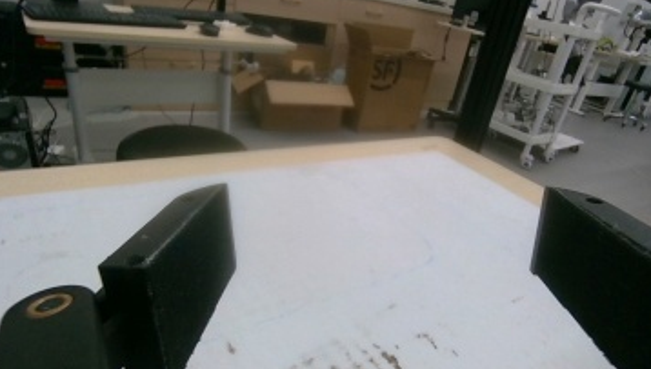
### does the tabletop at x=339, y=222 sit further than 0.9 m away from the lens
No.

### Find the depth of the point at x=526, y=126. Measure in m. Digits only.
2.604

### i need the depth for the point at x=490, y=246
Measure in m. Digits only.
0.367

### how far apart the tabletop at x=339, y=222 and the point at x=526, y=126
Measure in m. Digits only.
2.647

